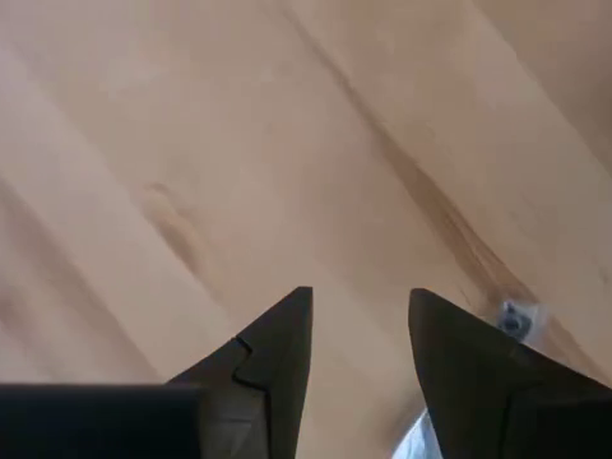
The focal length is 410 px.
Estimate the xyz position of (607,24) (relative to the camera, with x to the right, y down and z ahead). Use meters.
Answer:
(0.092, -0.062, 0.120)

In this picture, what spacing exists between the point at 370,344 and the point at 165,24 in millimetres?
140

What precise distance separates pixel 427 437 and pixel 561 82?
0.133 metres

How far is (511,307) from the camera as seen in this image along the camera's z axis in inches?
5.54

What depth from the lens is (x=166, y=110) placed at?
0.522 ft

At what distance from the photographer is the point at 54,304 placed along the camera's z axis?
187mm

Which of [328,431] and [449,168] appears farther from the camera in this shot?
[328,431]

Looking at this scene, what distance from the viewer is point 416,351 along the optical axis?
0.098 metres

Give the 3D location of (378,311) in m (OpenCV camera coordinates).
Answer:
(0.027, 0.031, 0.153)

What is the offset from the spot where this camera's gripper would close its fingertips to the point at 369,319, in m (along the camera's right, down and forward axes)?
(0.007, 0.015, 0.046)

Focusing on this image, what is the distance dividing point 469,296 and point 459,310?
61 mm

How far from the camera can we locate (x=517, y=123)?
13.1 cm

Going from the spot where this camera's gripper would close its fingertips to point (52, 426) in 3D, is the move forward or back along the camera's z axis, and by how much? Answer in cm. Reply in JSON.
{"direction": "back", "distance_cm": 7.3}

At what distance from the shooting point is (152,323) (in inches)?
6.95

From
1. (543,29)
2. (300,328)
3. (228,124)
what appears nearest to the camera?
(300,328)

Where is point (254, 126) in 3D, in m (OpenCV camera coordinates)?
(-0.018, -0.037, 0.152)

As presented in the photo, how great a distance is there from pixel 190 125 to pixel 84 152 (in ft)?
0.157

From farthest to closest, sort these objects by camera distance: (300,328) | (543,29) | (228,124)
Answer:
1. (228,124)
2. (543,29)
3. (300,328)

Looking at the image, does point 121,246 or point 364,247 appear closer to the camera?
point 364,247

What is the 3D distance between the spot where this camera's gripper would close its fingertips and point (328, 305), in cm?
5.0

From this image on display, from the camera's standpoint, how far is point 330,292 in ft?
0.511

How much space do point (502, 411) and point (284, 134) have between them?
0.377ft

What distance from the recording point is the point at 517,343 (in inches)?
2.83

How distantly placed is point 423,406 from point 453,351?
0.302ft

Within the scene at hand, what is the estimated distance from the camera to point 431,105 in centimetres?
13.6

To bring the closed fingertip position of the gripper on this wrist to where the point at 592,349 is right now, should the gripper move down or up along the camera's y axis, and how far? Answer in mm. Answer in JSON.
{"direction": "down", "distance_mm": 23}

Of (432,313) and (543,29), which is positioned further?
(543,29)
